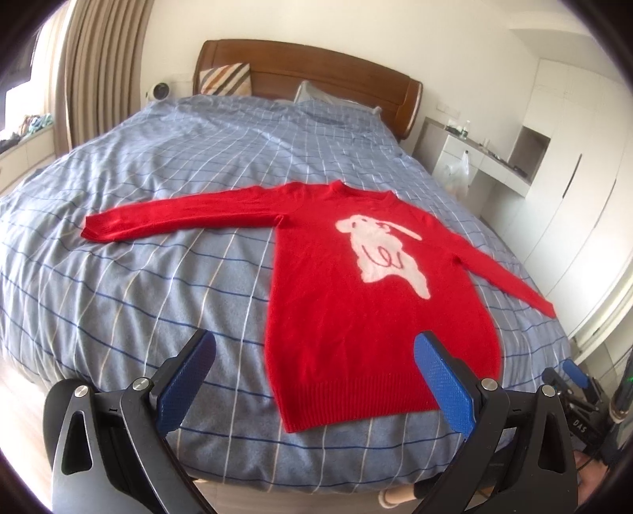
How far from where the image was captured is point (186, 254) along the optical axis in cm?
27.5

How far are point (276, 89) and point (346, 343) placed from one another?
6.143ft

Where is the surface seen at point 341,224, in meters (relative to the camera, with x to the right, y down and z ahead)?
(0.048, -0.064, 0.410)

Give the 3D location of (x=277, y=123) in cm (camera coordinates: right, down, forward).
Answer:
(-16.8, -64.3, 99.5)

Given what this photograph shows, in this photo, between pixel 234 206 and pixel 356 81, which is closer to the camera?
pixel 234 206

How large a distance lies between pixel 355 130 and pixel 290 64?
2.680 ft

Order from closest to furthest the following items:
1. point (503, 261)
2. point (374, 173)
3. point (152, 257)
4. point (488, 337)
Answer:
1. point (152, 257)
2. point (488, 337)
3. point (503, 261)
4. point (374, 173)

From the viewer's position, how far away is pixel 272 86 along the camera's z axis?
4.785ft

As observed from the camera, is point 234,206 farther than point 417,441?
Yes

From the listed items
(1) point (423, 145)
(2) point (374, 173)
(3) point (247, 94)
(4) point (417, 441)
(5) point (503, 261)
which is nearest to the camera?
(4) point (417, 441)

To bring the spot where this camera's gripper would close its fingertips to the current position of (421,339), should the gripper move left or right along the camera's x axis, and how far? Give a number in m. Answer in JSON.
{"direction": "right", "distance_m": 0.052}

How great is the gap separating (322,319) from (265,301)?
64mm

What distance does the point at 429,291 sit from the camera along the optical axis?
32.6 cm

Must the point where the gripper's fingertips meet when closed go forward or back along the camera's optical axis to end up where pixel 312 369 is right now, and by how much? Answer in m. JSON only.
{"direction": "forward", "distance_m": 0.088}

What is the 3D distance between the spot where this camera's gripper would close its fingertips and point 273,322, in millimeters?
115

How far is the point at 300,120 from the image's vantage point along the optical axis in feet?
3.675

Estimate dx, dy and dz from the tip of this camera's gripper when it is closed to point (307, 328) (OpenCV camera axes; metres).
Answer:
(-0.005, 0.032, 0.110)

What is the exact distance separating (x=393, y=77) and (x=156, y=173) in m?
1.896

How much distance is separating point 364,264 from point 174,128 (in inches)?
34.43

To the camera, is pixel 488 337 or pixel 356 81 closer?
pixel 488 337

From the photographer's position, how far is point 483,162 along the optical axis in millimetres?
1519

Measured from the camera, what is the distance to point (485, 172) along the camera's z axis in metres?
1.568

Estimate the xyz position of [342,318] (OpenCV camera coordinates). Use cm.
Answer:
(3.1, 6.0, 25.9)

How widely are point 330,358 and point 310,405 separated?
0.051 m

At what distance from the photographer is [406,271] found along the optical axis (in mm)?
347

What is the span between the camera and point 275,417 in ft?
0.655

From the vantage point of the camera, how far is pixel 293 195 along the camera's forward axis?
1.506 feet
